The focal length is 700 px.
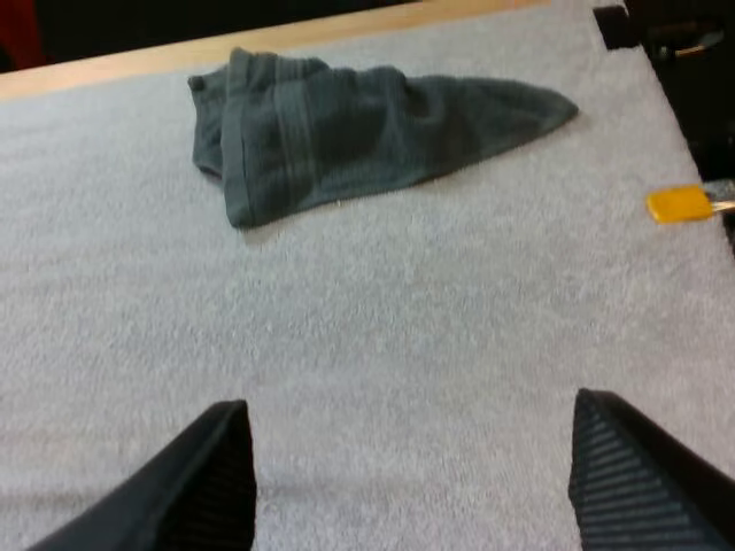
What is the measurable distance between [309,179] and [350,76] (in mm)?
91

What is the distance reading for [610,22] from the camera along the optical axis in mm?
593

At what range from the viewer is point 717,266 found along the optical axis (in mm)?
415

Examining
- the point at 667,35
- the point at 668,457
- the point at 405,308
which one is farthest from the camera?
the point at 667,35

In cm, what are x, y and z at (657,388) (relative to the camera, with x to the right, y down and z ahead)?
(14.6, 5.3, 36.5)

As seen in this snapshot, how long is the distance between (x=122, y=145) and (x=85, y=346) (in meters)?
0.215

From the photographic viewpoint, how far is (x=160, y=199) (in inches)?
21.83

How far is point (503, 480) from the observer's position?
1.134 feet

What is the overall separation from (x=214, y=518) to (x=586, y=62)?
55.6 centimetres

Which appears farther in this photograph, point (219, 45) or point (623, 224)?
point (219, 45)

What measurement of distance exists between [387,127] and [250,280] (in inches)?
6.12

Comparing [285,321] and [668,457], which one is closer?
[668,457]

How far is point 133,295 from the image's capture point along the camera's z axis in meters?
0.499

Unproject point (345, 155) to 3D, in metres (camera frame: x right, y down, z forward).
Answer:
(-0.023, -0.098, 0.523)

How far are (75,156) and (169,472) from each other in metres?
0.598

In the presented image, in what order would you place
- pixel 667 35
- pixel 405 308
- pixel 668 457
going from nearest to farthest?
pixel 668 457 < pixel 405 308 < pixel 667 35

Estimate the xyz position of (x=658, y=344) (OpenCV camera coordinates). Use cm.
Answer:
(15.4, 3.2, 38.4)

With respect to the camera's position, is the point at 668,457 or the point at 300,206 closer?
the point at 668,457

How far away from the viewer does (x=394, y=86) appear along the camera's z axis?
0.526m

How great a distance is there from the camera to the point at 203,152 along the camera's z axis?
0.553 metres

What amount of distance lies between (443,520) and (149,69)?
0.531 metres

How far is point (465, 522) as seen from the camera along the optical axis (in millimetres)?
334

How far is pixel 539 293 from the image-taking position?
431mm
